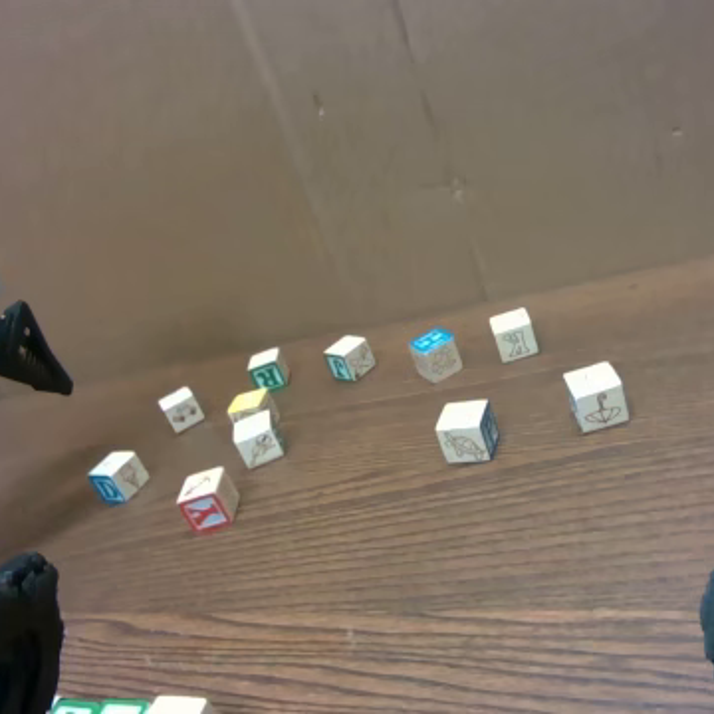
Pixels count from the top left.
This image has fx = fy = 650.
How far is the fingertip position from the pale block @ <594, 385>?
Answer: 324 millimeters
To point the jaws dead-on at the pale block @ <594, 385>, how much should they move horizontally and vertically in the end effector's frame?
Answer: 119 millimeters right, then 110 millimeters down
